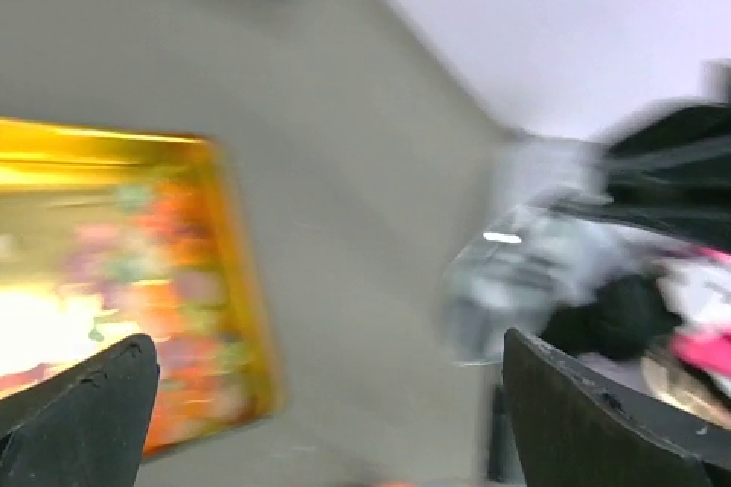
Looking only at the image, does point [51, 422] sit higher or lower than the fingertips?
lower
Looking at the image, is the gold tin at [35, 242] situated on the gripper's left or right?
left
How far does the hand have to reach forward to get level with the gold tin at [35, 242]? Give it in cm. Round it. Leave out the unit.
13
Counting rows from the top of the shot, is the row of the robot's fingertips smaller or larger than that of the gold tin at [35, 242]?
larger
